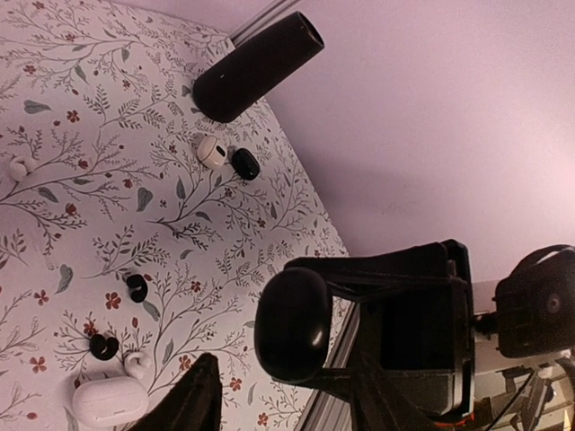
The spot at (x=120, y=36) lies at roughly 0.366m from the camera.
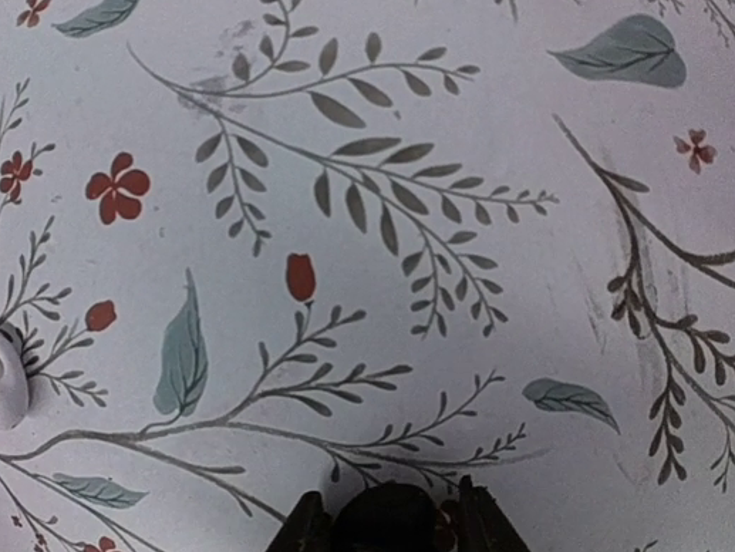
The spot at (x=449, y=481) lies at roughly 0.095m from the camera.
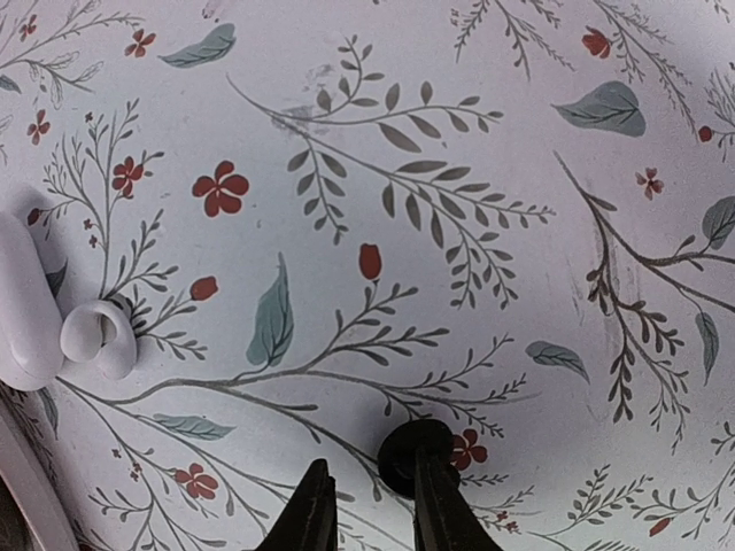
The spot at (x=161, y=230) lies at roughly 0.107m from the camera.
